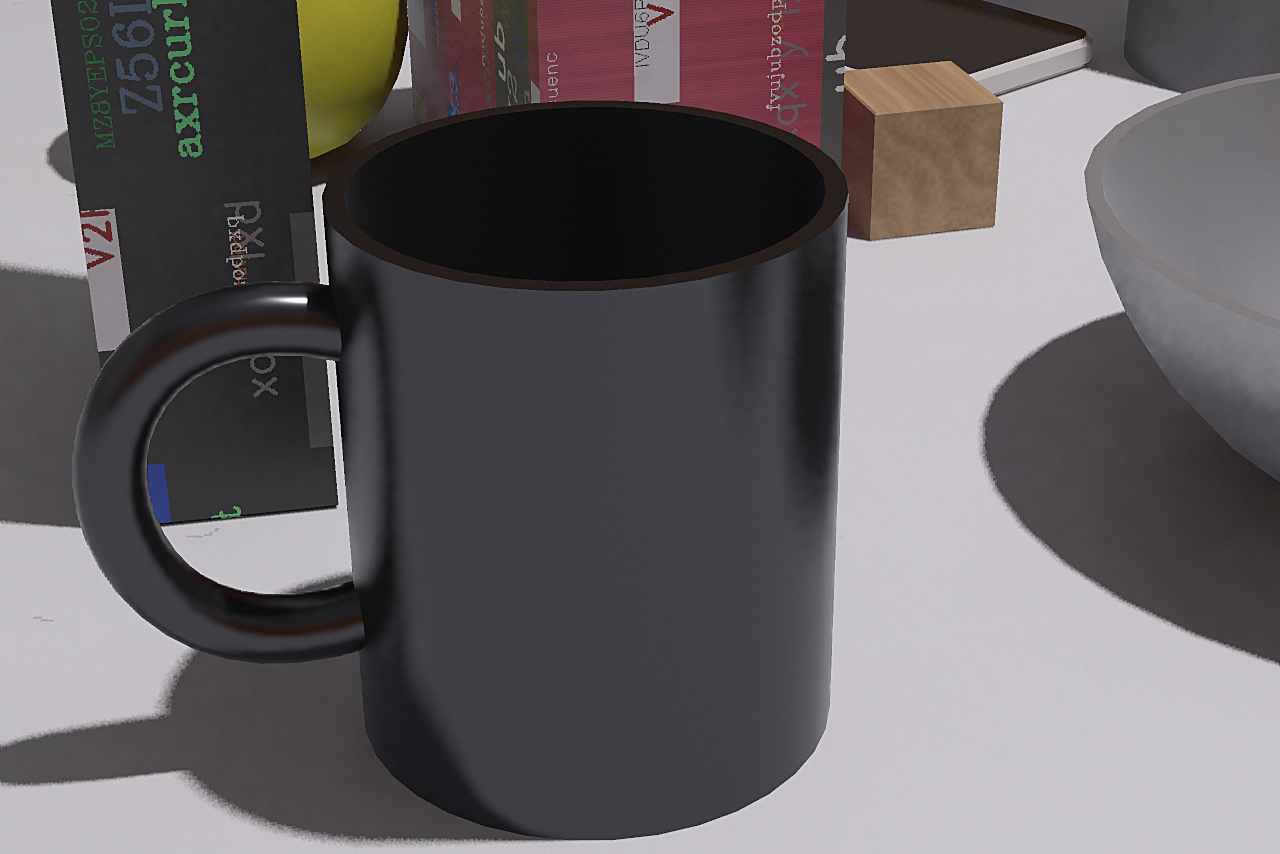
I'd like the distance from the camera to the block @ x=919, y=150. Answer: 486mm
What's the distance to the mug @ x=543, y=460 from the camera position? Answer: 276mm
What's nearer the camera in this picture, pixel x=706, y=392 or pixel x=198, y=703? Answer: pixel x=706, y=392
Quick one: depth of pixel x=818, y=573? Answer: 306mm
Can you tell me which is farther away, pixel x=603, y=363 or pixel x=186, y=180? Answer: pixel x=186, y=180
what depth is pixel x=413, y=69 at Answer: 563mm
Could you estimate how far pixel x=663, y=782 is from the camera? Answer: 300mm
